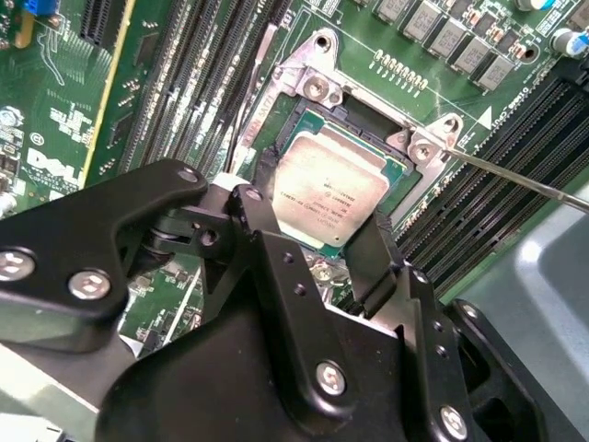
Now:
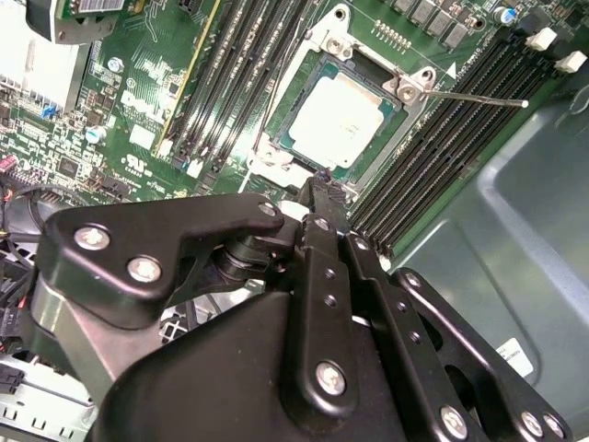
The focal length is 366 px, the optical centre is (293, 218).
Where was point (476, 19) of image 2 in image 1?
[525, 47]
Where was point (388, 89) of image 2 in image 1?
[395, 145]
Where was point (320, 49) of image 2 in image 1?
[296, 93]
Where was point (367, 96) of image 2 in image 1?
[366, 156]
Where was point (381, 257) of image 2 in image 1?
hidden
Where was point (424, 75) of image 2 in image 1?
[446, 124]
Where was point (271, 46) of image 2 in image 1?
[226, 89]
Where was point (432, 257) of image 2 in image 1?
hidden
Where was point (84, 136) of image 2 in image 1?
out of view
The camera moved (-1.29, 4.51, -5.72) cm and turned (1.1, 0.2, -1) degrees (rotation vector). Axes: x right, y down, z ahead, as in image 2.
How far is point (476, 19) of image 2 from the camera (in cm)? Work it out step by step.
Match in image 1: (525, 47)
Lens distortion: small
Corrected for the turn = (525, 47) rotated by (-1.1, -0.2, 1) degrees = (524, 60)
Parallax in x = 524 - 476 = 48 px
Pixels from centre = 524 - 293 = 231 px
Depth = (focal length × move right - pixels from centre × move ahead) / parallax = (366 × (-1.29) - 231 × (-5.72)) / 48 = (-472.14 - (-1321.32)) / 48 = 849.18 / 48 = 17.7 cm
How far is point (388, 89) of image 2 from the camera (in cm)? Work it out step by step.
Match in image 1: (395, 145)
Lens distortion: small
Corrected for the turn = (395, 145) rotated by (-1.1, -0.2, 1) degrees = (394, 154)
Parallax in y = 154 - 89 = 65 px
Pixels from centre = 154 - 218 = -64 px
Depth = (focal length × move down - pixels from centre × move ahead) / parallax = (366 × 4.51 - (-64) × (-5.72)) / 65 = (1650.66 - 366.08) / 65 = 1284.58 / 65 = 19.8 cm
